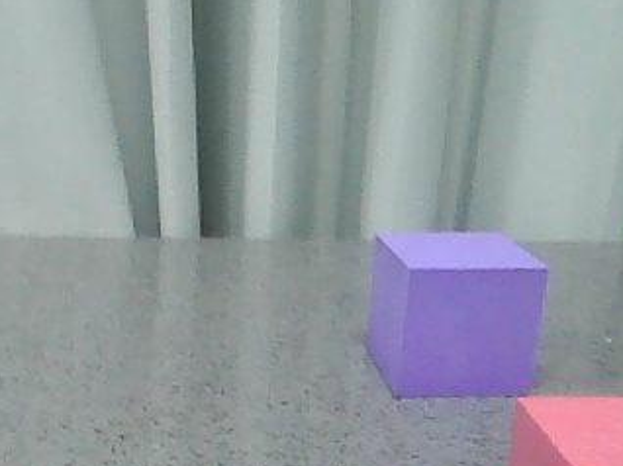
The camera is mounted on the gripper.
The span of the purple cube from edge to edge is 7.7 centimeters.
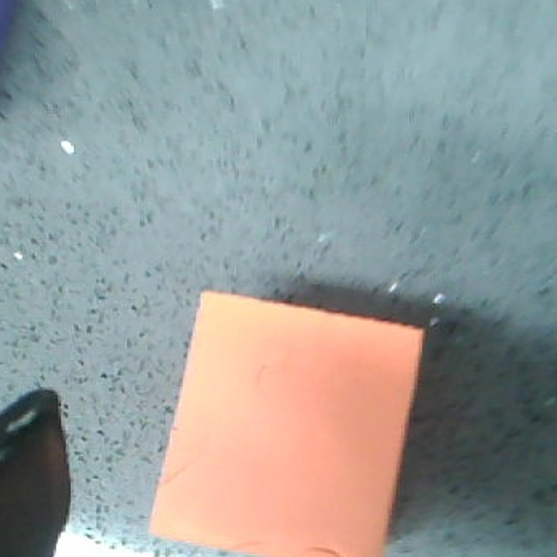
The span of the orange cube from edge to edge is 5.7 centimeters.
